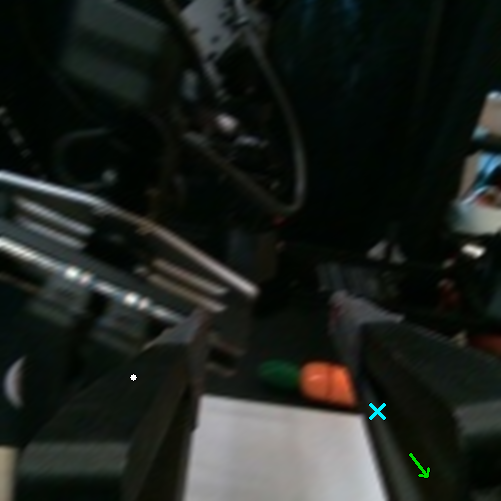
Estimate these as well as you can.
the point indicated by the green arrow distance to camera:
103 mm
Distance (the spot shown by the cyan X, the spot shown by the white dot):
69 mm
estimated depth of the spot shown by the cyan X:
116 mm
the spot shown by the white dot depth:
97 mm
